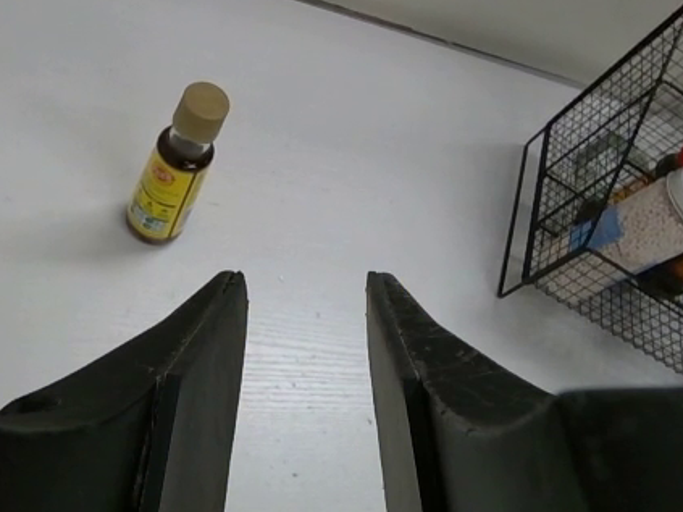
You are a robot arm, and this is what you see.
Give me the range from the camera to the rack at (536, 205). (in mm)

650

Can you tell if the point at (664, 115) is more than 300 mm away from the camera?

Yep.

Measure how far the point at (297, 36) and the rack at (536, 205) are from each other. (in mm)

302

